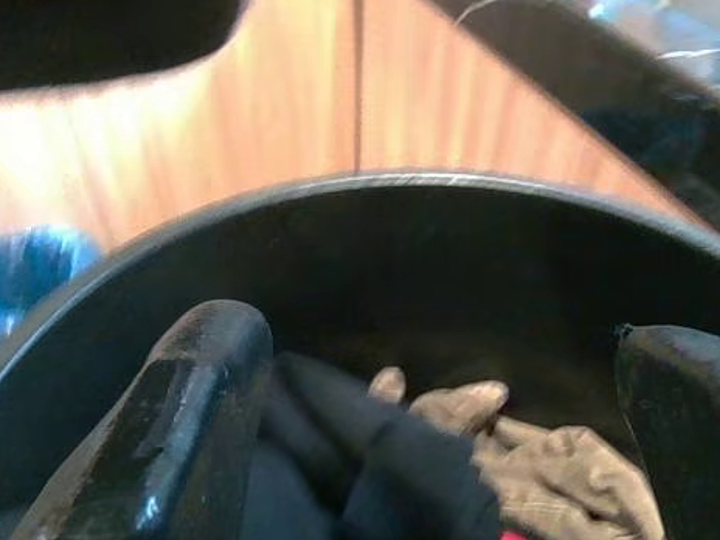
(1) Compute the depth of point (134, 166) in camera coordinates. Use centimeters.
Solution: 99.0 centimeters.
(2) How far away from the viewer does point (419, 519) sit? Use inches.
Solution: 9.3 inches.
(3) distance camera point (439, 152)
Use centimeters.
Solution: 89.7 centimeters.
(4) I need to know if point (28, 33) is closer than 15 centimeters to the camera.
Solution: Yep.
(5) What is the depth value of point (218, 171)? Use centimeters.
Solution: 104.5 centimeters.
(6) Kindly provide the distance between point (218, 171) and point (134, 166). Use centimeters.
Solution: 12.8 centimeters.
